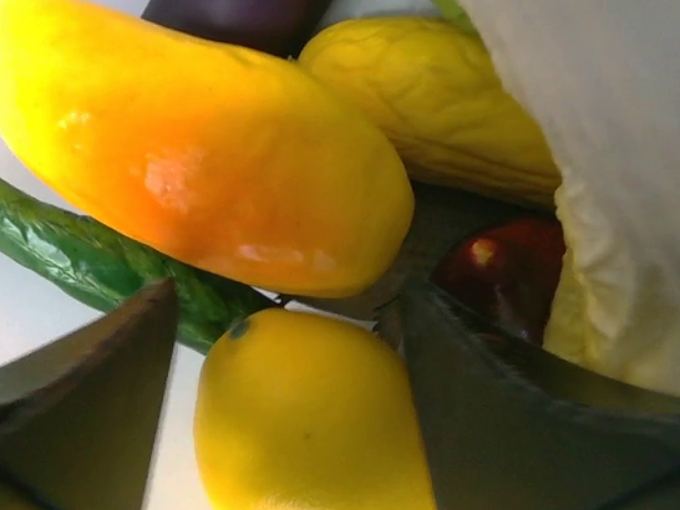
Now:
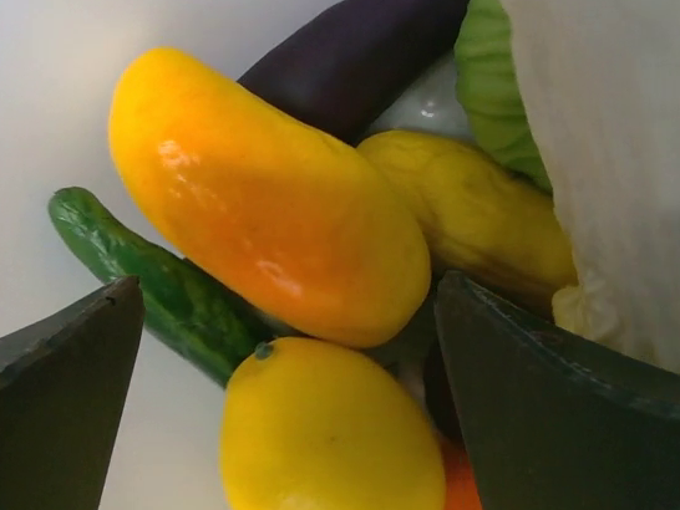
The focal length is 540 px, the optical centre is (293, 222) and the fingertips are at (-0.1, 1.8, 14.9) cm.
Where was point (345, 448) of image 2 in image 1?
[320, 446]
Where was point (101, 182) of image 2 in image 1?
out of view
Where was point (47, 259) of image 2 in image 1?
out of view
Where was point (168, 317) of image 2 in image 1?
[114, 295]
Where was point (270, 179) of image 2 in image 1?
[175, 119]
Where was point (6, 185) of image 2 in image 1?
out of view
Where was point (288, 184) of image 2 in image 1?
[197, 119]
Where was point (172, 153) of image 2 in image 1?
[56, 111]
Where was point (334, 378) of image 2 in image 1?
[311, 360]
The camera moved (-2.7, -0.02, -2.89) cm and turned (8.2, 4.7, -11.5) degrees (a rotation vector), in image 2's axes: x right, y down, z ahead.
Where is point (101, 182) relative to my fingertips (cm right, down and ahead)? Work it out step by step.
Same point in image 1: out of view, so can't triangulate
Depth by eye ≈ 17.5 cm
Right of the camera = (x − centre x) × depth / focal length = (101 − 293) × 17.5 / 540 = -6.2 cm
Down from the camera = (y − centre y) × depth / focal length = (182 − 222) × 17.5 / 540 = -1.3 cm
From the fingertips = (right, down, depth) − fingertips = (-6.2, -1.3, 17.5) − (-0.1, 1.8, 14.9) = (-6.1, -3.1, 2.6) cm
Between the fingers? no
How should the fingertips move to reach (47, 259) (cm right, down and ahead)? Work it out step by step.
Same point in image 1: out of view, so can't triangulate
Depth by eye ≈ 16.5 cm
Right of the camera = (x − centre x) × depth / focal length = (47 − 293) × 16.5 / 540 = -7.5 cm
Down from the camera = (y − centre y) × depth / focal length = (259 − 222) × 16.5 / 540 = 1.1 cm
From the fingertips = (right, down, depth) − fingertips = (-7.5, 1.1, 16.5) − (-0.1, 1.8, 14.9) = (-7.4, -0.7, 1.6) cm
Between the fingers? no
